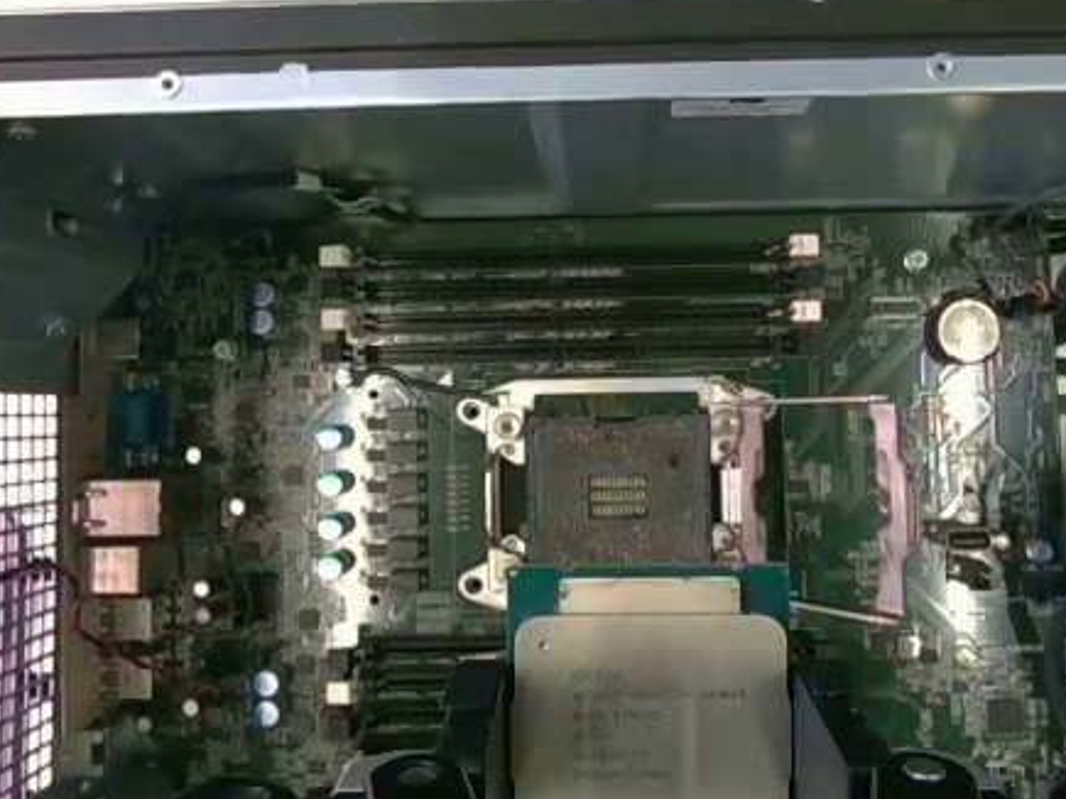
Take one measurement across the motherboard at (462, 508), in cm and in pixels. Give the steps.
Real size ≈ 30.1 cm
Edge pixels: (82, 508), (1057, 508)
Apparent size = 1057 - 82 = 975 px
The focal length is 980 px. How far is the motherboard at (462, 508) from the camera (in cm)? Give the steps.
Distance from the camera = focal length · real size / apparent size = 980 · 30.1 / 975 = 30.3 cm
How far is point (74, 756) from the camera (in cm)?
28.3
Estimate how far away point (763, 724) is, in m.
0.150
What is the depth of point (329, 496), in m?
0.309
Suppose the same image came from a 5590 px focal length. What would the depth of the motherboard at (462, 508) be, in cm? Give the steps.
Distance from the camera = focal length · real size / apparent size = 5590 · 30.1 / 975 = 172.6 cm
